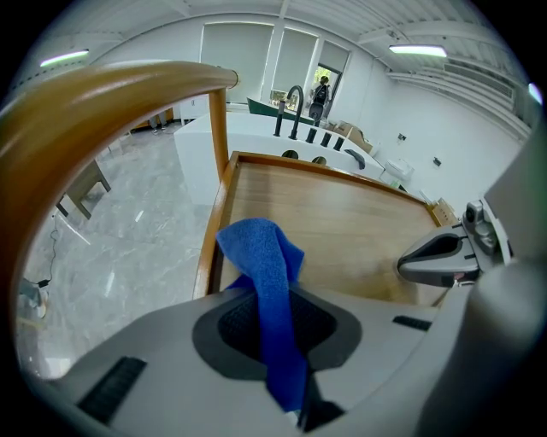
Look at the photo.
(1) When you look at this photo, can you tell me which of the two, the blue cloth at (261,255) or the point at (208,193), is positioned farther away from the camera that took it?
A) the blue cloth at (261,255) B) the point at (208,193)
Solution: B) the point at (208,193)
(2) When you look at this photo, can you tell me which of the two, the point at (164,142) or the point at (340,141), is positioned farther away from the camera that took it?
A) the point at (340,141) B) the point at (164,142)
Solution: B) the point at (164,142)
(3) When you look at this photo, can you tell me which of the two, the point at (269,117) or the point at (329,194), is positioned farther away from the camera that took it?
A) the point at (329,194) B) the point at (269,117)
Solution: B) the point at (269,117)
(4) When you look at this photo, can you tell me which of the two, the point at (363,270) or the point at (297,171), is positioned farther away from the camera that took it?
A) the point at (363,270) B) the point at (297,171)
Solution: B) the point at (297,171)
